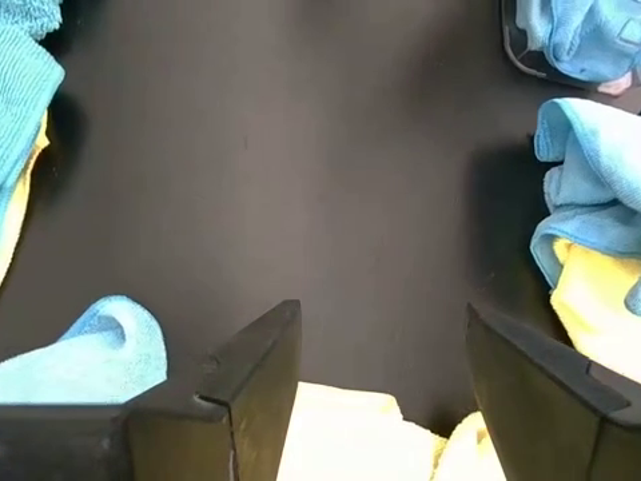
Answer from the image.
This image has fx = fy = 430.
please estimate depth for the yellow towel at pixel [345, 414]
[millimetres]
264 millimetres
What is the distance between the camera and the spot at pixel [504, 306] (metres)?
0.325 metres
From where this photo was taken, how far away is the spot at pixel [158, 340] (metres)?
0.246 metres
